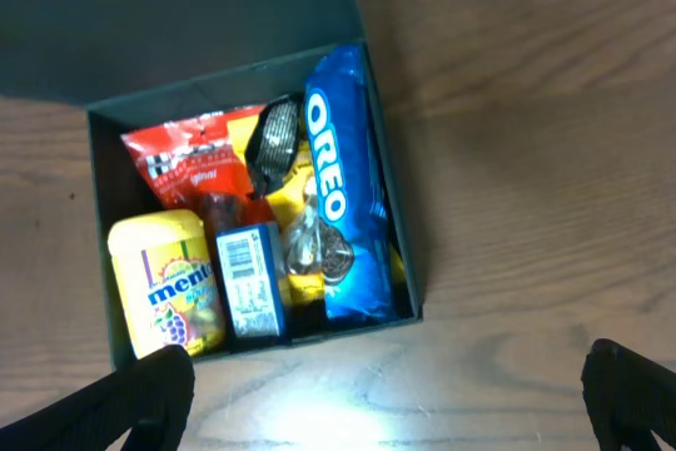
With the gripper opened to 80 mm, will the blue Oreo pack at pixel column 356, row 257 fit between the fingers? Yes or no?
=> Yes
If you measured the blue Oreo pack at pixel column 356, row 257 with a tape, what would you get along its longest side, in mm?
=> 167 mm
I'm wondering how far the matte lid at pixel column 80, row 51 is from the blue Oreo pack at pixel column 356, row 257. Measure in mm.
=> 181 mm
